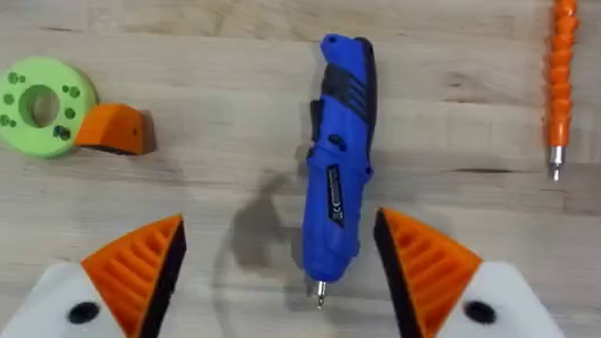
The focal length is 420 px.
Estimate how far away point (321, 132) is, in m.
0.346
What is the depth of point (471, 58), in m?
0.373
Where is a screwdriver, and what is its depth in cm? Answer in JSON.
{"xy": [339, 162], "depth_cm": 33.8}
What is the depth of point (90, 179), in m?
0.391
